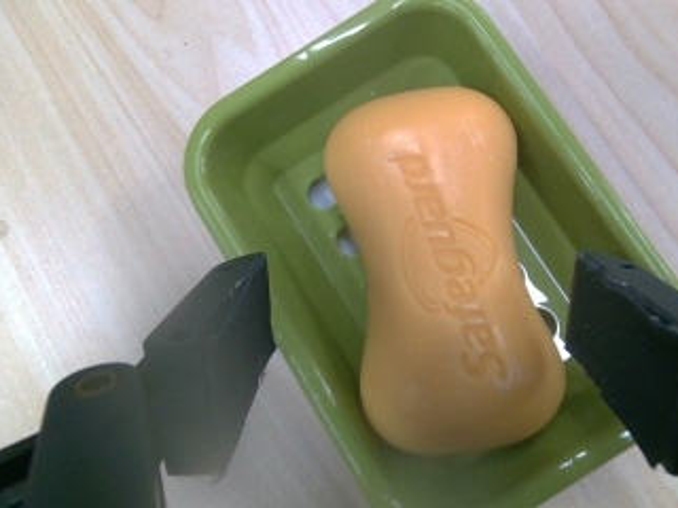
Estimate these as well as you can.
- Point to the soap.
= (x=439, y=263)
- In this picture, how far from the camera is the spot at (x=354, y=104)? I need it in mm. Just the number.
= 143
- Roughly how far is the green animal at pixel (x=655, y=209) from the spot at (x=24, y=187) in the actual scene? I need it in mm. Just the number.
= can't see any green animal
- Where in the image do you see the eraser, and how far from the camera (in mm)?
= not visible
- How far is the dish at pixel (x=248, y=149) from where the picture was taken? I need it in mm. Just the number.
= 136
